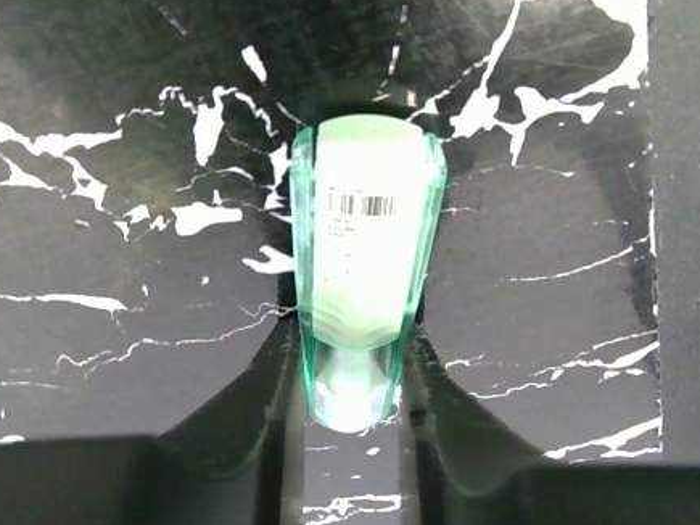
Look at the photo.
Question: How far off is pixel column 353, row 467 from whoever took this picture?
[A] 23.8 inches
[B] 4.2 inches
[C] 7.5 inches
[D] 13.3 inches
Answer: [C] 7.5 inches

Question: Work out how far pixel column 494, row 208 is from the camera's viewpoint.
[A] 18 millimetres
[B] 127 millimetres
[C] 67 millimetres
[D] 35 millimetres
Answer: [B] 127 millimetres

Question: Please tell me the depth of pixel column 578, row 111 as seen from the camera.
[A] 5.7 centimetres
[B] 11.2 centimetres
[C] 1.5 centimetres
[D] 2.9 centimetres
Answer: [B] 11.2 centimetres

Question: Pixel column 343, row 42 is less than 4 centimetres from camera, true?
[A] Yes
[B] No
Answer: [B] No

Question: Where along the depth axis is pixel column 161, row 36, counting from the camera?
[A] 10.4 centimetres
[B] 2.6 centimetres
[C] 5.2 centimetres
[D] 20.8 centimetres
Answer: [A] 10.4 centimetres

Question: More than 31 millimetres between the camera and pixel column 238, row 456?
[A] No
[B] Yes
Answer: [B] Yes

